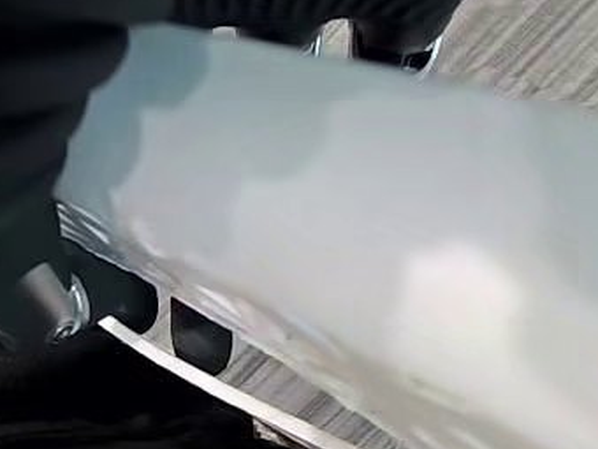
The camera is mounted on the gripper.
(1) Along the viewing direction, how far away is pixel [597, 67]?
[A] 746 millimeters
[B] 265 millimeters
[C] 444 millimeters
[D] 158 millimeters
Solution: [A]
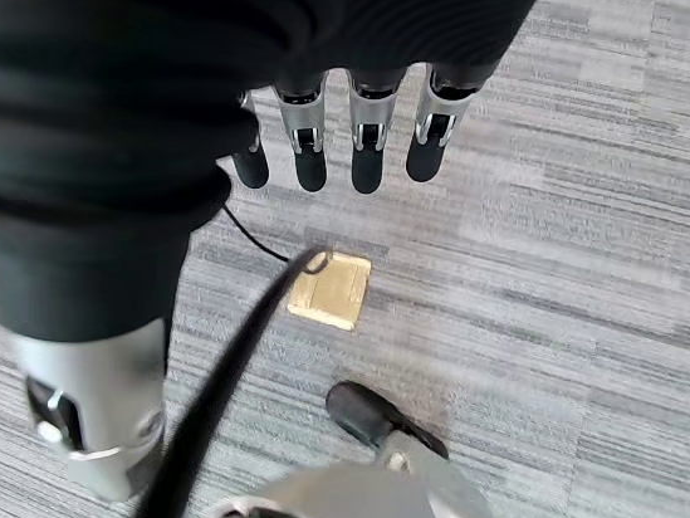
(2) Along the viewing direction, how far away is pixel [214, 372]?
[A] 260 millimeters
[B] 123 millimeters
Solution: [B]
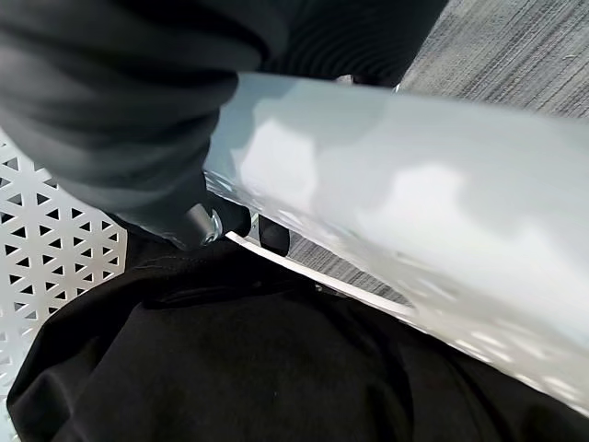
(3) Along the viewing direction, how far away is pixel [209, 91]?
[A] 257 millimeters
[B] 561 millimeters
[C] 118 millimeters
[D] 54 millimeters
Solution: [D]
